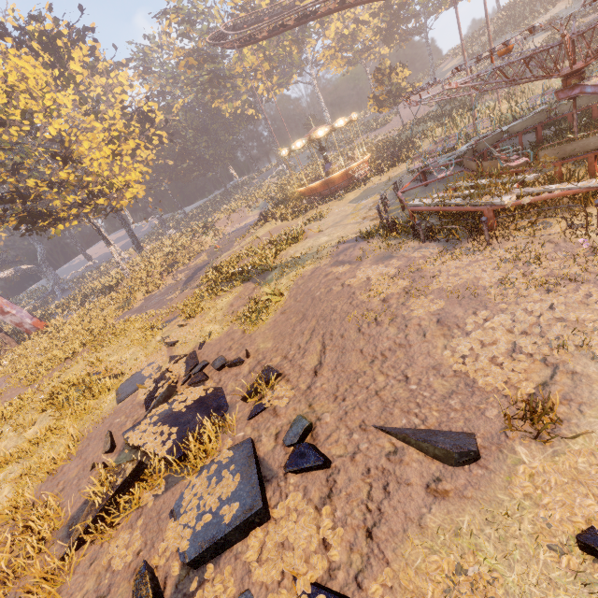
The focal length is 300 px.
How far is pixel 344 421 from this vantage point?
17.2ft

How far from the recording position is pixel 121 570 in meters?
4.66

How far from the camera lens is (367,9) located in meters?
48.8

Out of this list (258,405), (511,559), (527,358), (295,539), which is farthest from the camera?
(258,405)

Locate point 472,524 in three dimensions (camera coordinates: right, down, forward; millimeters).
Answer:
(1919, 2498, 3311)

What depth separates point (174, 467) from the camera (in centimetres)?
588

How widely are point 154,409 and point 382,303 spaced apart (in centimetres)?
647

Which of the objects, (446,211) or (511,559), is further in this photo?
(446,211)

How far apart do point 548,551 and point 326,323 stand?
553 cm

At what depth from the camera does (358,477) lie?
14.1 ft

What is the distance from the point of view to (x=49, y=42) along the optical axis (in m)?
33.5

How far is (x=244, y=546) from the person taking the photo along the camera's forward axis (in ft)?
13.7

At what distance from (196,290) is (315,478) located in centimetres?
1364

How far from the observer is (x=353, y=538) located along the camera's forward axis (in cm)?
369

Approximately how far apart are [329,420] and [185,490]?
114 inches

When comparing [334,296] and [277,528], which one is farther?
[334,296]

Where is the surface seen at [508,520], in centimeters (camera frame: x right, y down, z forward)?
(225, 238, 321)

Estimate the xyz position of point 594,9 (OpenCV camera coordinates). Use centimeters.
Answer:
(2868, -2805, 2900)

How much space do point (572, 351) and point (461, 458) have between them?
7.83ft

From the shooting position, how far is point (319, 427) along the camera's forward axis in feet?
17.6

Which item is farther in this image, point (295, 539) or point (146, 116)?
point (146, 116)

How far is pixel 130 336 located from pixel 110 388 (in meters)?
4.12

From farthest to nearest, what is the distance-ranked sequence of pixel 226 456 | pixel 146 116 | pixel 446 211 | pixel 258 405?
pixel 146 116 > pixel 446 211 > pixel 258 405 > pixel 226 456
